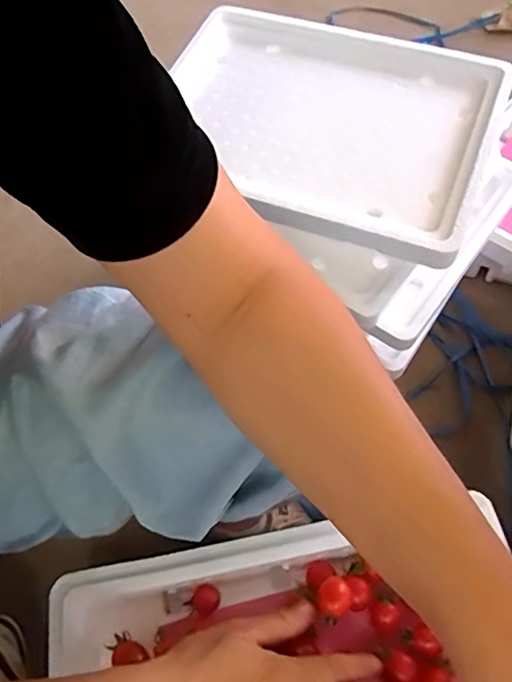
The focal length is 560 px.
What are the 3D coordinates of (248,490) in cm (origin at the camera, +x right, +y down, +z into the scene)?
(-0.5, 11.5, 42.6)

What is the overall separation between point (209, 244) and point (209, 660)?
0.900ft

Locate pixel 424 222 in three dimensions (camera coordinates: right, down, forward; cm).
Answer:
(15.6, -10.9, 51.6)

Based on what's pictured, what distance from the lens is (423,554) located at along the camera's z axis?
23.1 cm

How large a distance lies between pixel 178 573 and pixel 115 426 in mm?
145

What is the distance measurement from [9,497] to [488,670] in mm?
325

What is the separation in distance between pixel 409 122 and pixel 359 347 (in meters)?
0.399

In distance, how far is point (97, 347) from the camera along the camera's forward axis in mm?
375

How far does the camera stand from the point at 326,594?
1.359 ft

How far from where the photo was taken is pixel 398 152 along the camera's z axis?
568mm

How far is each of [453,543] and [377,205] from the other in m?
0.363

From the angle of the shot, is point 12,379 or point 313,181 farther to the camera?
point 313,181

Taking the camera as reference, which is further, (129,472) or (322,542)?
(322,542)

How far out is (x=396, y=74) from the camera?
0.613 m

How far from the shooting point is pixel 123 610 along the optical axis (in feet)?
1.465

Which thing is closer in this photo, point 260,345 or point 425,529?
point 425,529

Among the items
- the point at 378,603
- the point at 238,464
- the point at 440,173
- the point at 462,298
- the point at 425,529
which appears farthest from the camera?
the point at 462,298

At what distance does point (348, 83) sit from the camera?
61.9 centimetres

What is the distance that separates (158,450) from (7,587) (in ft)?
1.445

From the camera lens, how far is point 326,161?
1.874 feet

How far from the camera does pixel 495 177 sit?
2.063 feet

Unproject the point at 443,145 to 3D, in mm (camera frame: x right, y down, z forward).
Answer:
(188, -197, 564)

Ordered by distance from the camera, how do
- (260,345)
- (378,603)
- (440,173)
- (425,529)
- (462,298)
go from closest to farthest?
(425,529) → (260,345) → (378,603) → (440,173) → (462,298)
